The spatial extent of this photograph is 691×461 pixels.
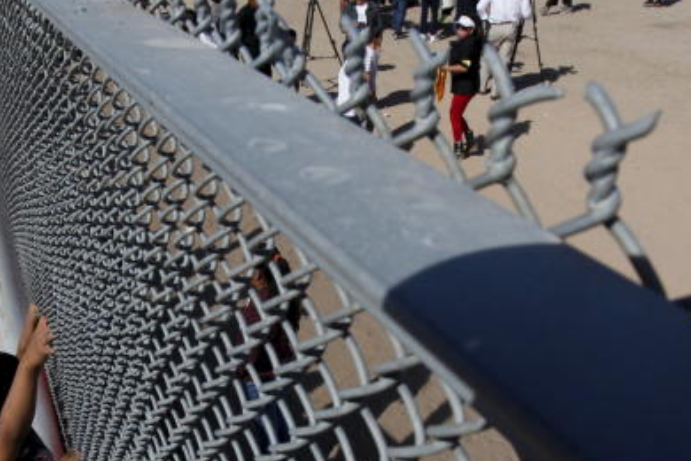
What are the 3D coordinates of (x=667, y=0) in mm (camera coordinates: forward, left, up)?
(20852, -7159, 5029)

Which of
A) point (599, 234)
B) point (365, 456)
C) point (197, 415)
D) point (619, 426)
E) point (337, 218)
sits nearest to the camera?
point (619, 426)

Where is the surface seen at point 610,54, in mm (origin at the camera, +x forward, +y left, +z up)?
(15836, -4542, 2967)

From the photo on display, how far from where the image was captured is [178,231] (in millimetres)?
1466

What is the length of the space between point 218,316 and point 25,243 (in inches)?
89.9

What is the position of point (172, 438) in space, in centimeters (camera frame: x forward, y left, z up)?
(161, 35, -42)

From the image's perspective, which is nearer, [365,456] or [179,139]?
[179,139]

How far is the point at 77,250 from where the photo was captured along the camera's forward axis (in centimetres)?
225

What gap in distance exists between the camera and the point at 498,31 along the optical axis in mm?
12818

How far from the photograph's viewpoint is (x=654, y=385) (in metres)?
0.53

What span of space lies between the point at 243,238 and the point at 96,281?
0.99m

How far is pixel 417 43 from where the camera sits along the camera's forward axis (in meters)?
1.00

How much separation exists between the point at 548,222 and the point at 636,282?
865 centimetres

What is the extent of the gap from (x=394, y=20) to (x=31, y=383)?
15.5m

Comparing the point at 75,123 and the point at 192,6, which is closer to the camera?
the point at 192,6

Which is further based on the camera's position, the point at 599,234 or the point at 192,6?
the point at 599,234

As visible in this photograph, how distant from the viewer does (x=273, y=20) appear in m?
1.21

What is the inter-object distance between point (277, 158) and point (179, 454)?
940mm

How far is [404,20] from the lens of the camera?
17.4m

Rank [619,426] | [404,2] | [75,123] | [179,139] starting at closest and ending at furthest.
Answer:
1. [619,426]
2. [179,139]
3. [75,123]
4. [404,2]

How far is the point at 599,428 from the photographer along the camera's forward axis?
506mm

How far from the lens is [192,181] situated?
1.36 meters

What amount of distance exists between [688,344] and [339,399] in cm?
56
